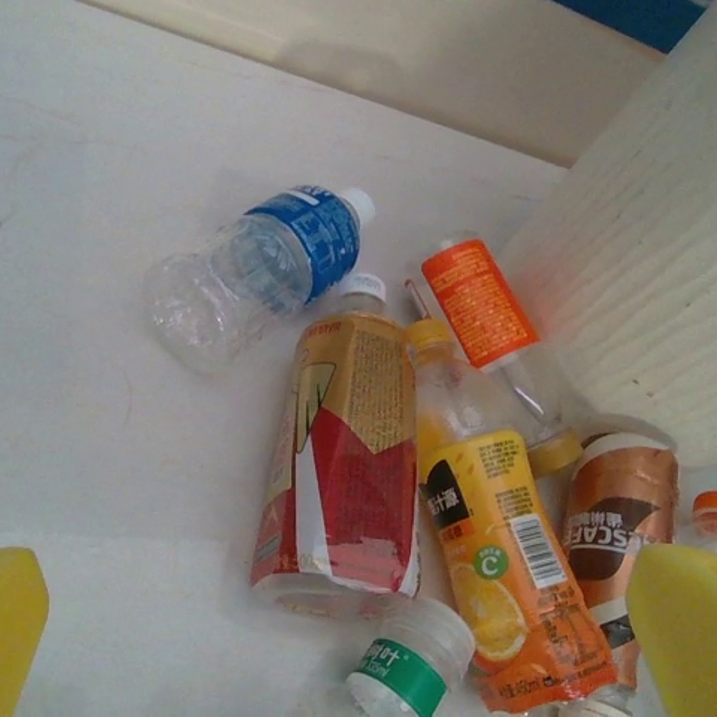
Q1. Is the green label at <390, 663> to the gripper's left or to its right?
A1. Right.

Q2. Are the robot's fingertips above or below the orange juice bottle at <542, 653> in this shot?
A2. Above.

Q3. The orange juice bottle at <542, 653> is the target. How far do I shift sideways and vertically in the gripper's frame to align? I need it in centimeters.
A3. Right by 9.3 centimeters / down by 15.7 centimeters.

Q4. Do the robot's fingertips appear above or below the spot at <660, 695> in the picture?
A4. Above.

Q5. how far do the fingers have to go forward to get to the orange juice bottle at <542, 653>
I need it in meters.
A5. Approx. 0.106 meters.

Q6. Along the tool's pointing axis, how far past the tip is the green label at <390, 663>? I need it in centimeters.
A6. Approx. 9.7 centimeters.

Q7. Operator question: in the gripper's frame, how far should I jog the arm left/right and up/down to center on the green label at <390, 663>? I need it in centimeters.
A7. Right by 2.5 centimeters / down by 15.0 centimeters.

